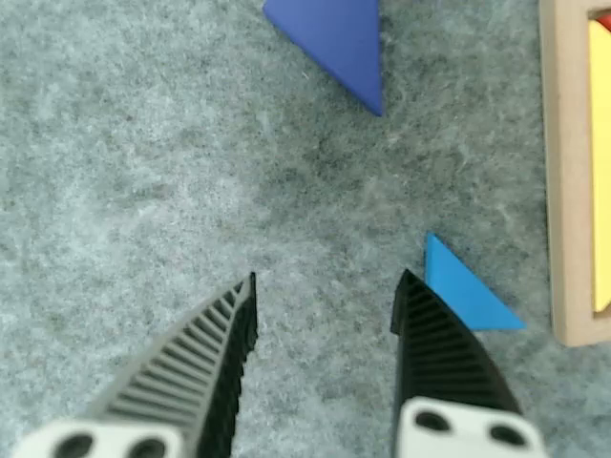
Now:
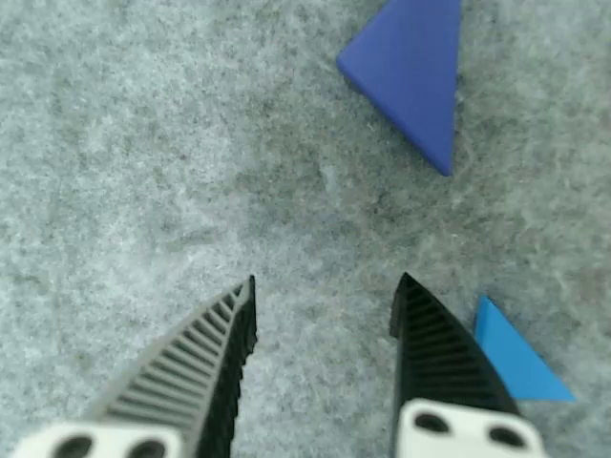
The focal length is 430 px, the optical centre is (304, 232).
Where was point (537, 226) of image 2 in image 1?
[475, 161]
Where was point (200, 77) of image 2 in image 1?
[138, 39]
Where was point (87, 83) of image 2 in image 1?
[32, 54]
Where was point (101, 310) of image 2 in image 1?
[68, 272]
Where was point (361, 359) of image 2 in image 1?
[317, 302]
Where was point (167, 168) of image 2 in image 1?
[115, 130]
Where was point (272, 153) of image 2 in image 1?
[213, 107]
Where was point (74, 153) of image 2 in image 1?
[26, 121]
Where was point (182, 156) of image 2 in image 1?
[129, 118]
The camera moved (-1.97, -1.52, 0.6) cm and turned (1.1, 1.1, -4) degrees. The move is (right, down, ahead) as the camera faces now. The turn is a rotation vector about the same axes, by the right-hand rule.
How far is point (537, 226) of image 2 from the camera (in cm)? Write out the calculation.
Same point in image 1: (475, 161)
Lens distortion: small
Without the rotation = (475, 161) rotated by (-1.1, -1.1, 4) degrees = (469, 182)
Disparity in x = 469 − 537 = -68 px
Pixels from centre = 469 − 304 = 165 px
Depth = (focal length × move right − pixels from centre × move ahead) ÷ disparity = (430 × (-1.97) − 165 × 0.6) ÷ (-68) = (-847.1 − 99) ÷ (-68) = -946.1 ÷ (-68) = 13.9 cm
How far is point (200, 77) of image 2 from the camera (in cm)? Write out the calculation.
Same point in image 1: (138, 39)
Lens distortion: small
Without the rotation = (138, 39) rotated by (-1.1, -1.1, 4) degrees = (144, 36)
Disparity in x = 144 − 200 = -56 px
Pixels from centre = 144 − 304 = -160 px
Depth = (focal length × move right − pixels from centre × move ahead) ÷ disparity = (430 × (-1.97) − (-160) × 0.6) ÷ (-56) = (-847.1 − (-96)) ÷ (-56) = -751.1 ÷ (-56) = 13.4 cm
